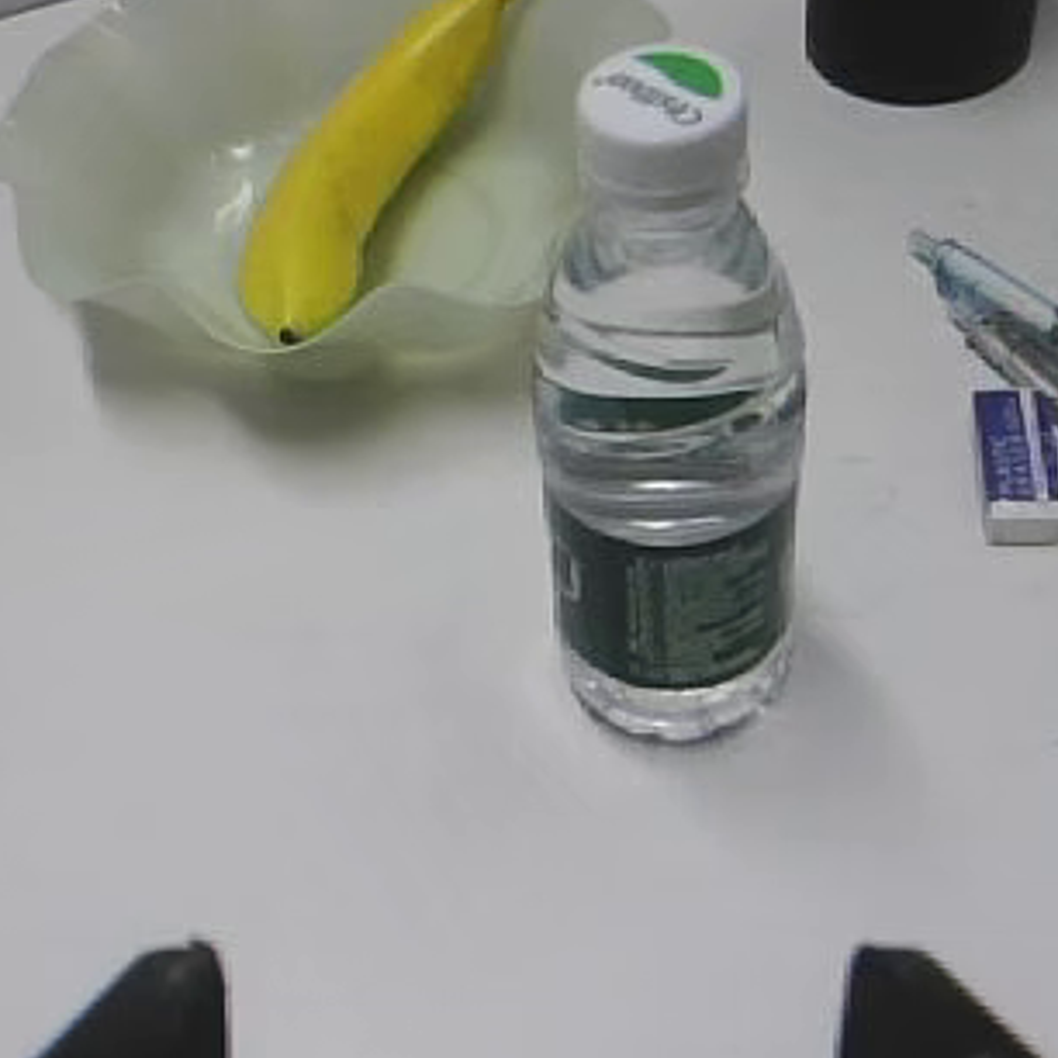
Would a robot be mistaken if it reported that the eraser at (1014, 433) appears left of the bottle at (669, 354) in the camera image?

yes

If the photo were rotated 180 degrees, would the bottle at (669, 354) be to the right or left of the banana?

left

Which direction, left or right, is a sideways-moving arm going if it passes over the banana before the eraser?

right

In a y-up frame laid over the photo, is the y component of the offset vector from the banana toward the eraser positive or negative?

negative

